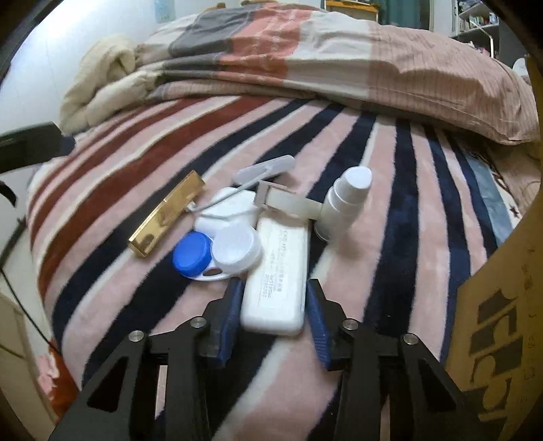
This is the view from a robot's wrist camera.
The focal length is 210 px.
> A hand sweeping in sideways from the right side of the frame would come level with which one first, the small white bottle at (x=345, y=196) or the blue cap at (x=191, y=257)?
The small white bottle
> If the small white bottle at (x=345, y=196)'s image x-coordinate (increasing rightward) were mistakenly reported using the blue cap at (x=191, y=257)'s, would the value be too large or too small?
Too small
